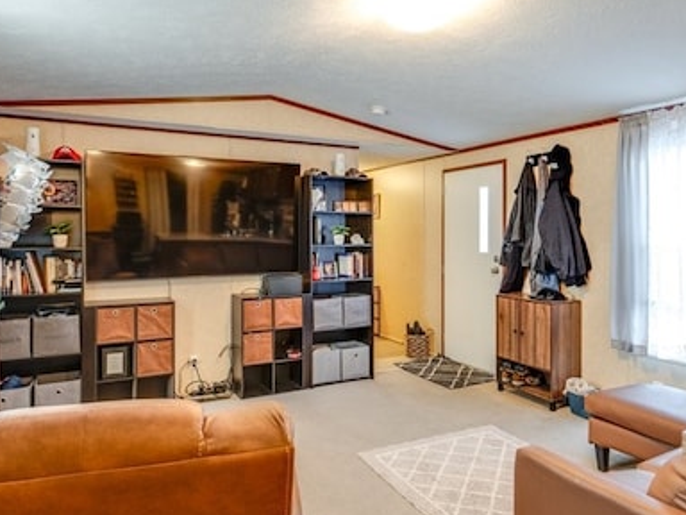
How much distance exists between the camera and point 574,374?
418 centimetres

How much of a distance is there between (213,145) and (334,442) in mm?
2639

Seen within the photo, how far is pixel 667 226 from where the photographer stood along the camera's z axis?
354cm

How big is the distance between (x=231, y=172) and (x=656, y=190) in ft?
10.7

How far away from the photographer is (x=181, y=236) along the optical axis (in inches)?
170

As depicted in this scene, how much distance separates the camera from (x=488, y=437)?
11.2ft

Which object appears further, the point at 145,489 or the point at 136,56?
the point at 136,56

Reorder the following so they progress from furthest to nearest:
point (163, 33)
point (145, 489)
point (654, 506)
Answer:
point (163, 33) > point (654, 506) > point (145, 489)

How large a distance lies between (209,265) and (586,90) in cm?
314

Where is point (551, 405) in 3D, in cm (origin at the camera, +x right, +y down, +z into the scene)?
(158, 111, 399)

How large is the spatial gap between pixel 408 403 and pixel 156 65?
300cm

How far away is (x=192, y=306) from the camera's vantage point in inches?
178

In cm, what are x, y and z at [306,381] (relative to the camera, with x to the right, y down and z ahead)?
(-31, 106, 461)

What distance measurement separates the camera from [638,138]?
363cm

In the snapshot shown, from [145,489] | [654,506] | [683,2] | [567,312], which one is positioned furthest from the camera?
[567,312]

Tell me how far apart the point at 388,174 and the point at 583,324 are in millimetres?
3262

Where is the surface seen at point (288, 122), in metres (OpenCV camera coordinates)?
(-0.46, -1.16, 4.45)

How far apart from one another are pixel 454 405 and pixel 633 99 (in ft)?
8.36

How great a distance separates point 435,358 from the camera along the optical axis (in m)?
5.67

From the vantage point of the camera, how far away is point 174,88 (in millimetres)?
3687

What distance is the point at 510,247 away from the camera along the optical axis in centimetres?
458

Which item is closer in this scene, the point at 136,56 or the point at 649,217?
the point at 136,56
